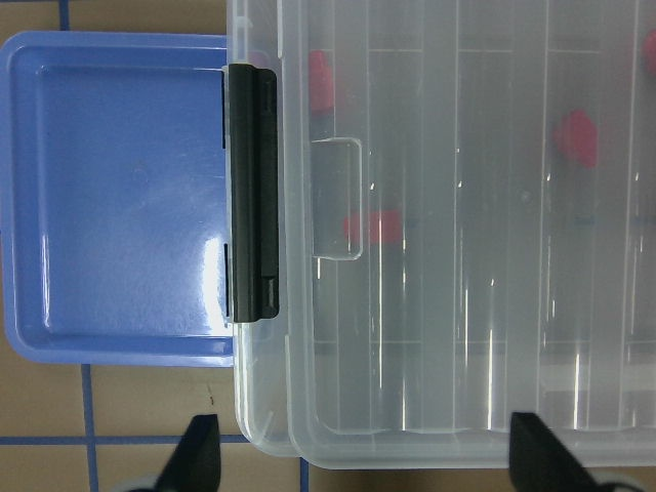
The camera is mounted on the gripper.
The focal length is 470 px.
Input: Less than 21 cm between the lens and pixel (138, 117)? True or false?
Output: false
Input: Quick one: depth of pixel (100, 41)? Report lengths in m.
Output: 0.469 m
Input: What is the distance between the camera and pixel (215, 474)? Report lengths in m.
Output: 0.142 m
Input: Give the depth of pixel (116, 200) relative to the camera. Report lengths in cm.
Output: 50.1 cm
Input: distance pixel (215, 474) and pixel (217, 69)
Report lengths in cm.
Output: 43.6 cm
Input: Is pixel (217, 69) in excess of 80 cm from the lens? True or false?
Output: false
